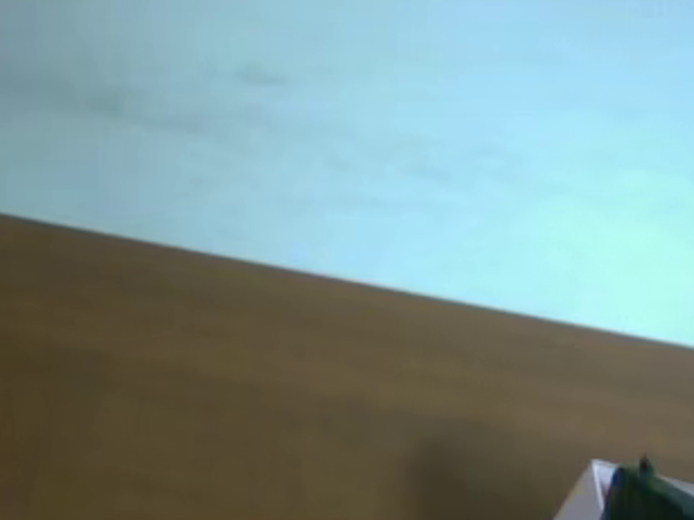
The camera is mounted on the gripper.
Prompt: Please report the distance between the lens and the surface at x=132, y=471. A rough figure will do.
Response: ~44 centimetres

Prompt: Please report the distance between the lens and the surface at x=394, y=89. A rough figure will do.
Response: ~57 centimetres

Prompt: Please report the distance between the lens and the surface at x=376, y=376. A rough figure will do.
Response: ~57 centimetres

Prompt: Please report the distance between the lens and the surface at x=516, y=376. A rough figure will do.
Response: ~61 centimetres

Prompt: Please report the distance between the lens and the surface at x=681, y=480. A rough figure will do.
Response: ~56 centimetres

